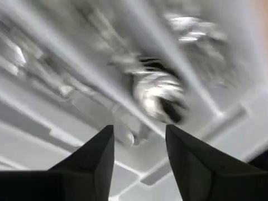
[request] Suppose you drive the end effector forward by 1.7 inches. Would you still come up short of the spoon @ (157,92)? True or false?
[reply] True.
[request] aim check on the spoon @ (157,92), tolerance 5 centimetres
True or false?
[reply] True.
